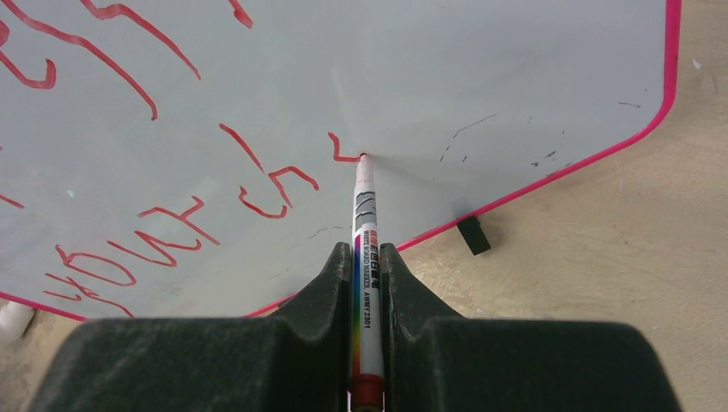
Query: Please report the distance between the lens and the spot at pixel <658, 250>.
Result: Maybe 8.6 inches.
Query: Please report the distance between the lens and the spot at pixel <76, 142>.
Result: Maybe 6.8 inches.
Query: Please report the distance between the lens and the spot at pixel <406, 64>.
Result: Maybe 6.3 inches.
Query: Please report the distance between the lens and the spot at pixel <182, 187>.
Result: Maybe 7.9 inches.
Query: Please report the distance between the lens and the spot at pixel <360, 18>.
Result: Maybe 5.6 inches.
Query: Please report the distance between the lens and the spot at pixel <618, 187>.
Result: Maybe 9.3 inches.
